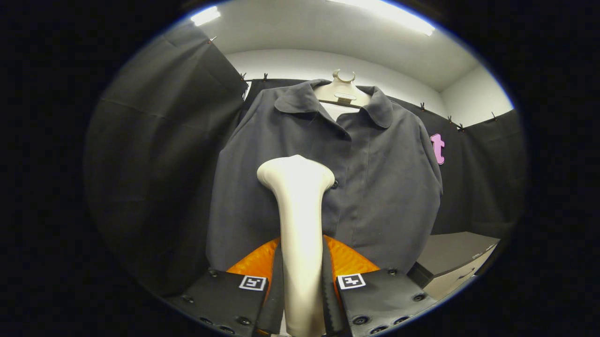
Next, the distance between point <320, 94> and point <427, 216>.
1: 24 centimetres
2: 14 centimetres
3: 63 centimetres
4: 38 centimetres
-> 4: 38 centimetres
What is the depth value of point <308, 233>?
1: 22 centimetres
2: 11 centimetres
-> 2: 11 centimetres
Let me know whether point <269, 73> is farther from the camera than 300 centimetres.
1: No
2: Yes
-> 1: No
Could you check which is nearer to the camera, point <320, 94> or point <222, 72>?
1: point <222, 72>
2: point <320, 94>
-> 2: point <320, 94>
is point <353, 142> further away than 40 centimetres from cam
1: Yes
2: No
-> 2: No
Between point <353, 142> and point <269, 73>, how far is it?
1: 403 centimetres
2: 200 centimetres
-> 2: 200 centimetres
